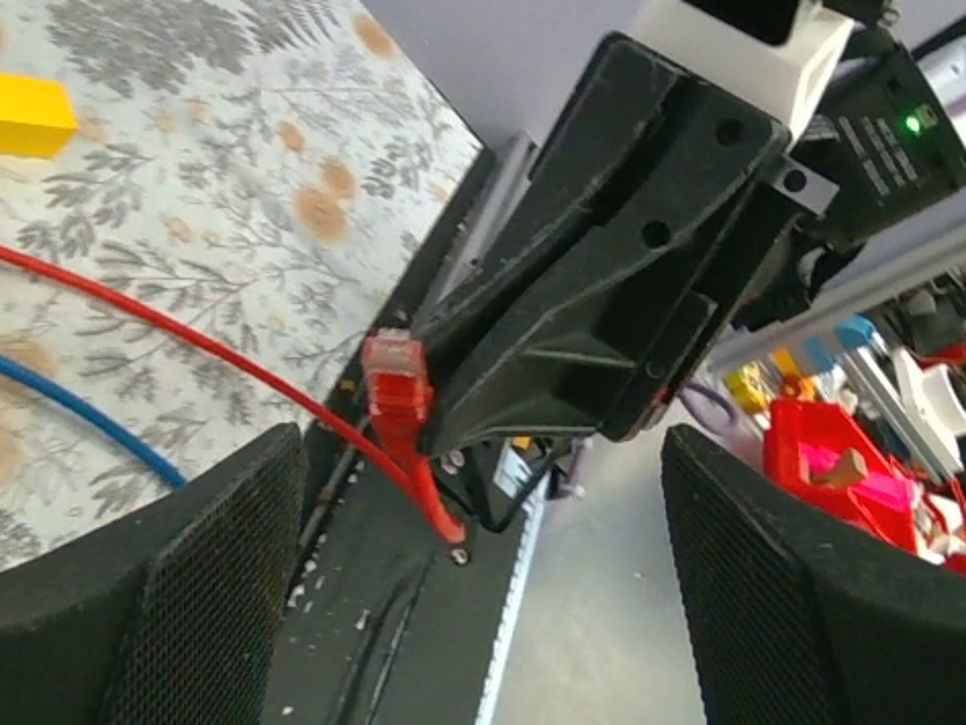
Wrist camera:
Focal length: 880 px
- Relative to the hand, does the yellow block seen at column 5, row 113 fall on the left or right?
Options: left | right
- left
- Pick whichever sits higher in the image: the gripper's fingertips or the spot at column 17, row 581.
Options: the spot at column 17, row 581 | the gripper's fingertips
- the gripper's fingertips
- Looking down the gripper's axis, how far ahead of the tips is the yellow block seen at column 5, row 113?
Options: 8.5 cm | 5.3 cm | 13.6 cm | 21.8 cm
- 21.8 cm
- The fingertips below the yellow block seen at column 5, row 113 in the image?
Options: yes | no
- yes
